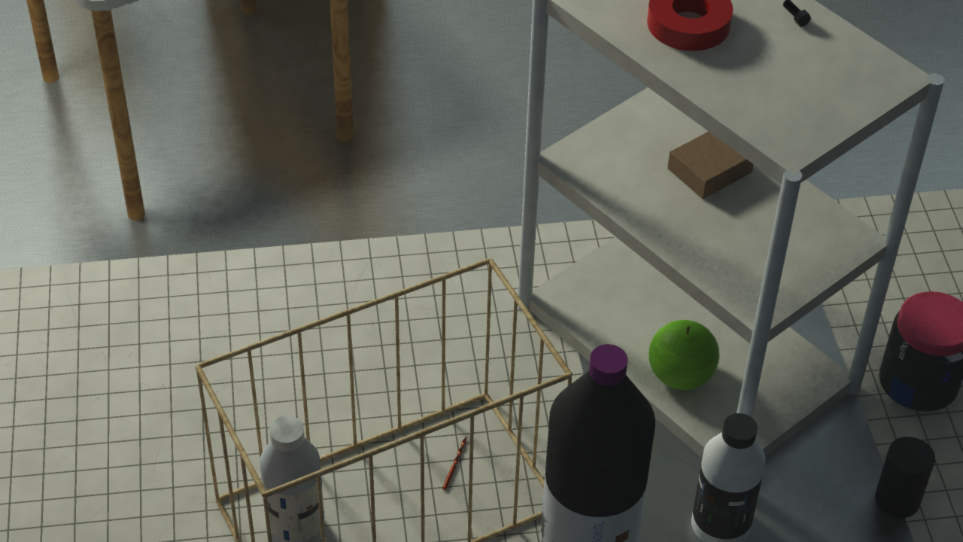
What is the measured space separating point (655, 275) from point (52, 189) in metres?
1.405

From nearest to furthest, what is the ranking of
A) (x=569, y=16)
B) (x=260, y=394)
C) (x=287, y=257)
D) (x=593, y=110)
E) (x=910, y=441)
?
(x=569, y=16) < (x=910, y=441) < (x=260, y=394) < (x=287, y=257) < (x=593, y=110)

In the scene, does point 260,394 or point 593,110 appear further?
point 593,110

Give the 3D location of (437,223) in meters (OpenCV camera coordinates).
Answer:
(-0.071, -0.076, 2.953)

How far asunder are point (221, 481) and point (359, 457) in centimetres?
27.6

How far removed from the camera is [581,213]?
297.5 centimetres

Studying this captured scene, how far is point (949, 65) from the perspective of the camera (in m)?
3.240

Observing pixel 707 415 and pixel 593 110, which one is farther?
pixel 593 110

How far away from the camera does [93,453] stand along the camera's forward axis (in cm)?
176.3

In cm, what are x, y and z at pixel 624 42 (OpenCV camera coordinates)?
(12.1, -19.5, 155.2)

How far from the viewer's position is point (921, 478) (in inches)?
66.26

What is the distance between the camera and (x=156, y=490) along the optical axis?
5.692ft

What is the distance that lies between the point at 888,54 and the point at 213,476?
0.719 meters

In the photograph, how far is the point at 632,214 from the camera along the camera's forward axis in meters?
1.691

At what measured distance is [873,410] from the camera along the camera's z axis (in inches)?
71.51

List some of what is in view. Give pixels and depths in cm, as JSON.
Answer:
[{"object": "bottle", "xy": [287, 467], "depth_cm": 160.5}, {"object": "bolt", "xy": [797, 13], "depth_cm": 156.5}]

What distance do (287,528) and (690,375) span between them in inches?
16.37

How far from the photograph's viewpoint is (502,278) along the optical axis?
1654 millimetres
